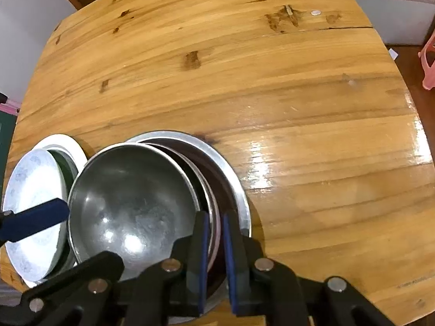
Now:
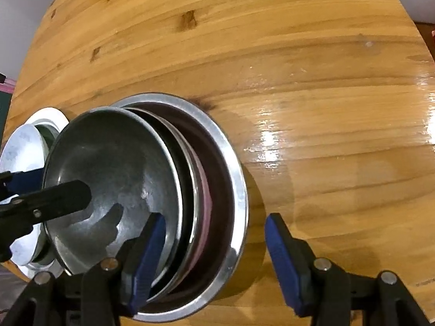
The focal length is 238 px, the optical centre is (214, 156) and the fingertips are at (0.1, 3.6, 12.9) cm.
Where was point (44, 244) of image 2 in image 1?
[57, 262]
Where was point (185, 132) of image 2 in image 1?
[197, 164]
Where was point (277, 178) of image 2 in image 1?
[272, 202]
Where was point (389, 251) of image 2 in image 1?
[370, 259]
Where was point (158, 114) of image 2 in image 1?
[174, 149]
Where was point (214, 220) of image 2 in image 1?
[223, 236]
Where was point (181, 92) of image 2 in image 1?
[189, 128]
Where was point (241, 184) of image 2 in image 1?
[245, 208]
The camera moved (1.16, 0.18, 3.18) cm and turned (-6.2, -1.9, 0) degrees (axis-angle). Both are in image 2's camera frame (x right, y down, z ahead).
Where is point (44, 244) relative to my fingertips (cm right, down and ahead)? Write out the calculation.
In image 1: (57, 262)
Lens distortion: too large to triangulate
Estimated depth ≈ 18.7 cm
Right of the camera ≈ -17.6 cm
Down from the camera ≈ 9.1 cm
From the fingertips = (right, down, depth) - fingertips = (-17.6, 9.1, 18.7) - (0.1, 3.6, 12.9) = (-17.7, 5.5, 5.8) cm
If I closed now, would that point be between the fingertips? no
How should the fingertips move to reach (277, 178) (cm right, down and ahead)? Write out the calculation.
In image 1: (272, 202)
Lens distortion: small
Without the rotation = (272, 202) rotated by (6.2, 1.9, 0) degrees = (280, 176)
Shift in x = 280 - 277 = 3 px, too small to triangulate
Estimated depth ≈ 16.4 cm
Right of the camera ≈ 4.5 cm
Down from the camera ≈ 1.6 cm
From the fingertips = (right, down, depth) - fingertips = (4.5, 1.6, 16.4) - (0.1, 3.6, 12.9) = (4.4, -2.0, 3.5) cm
If I closed now, would that point be between the fingertips? no
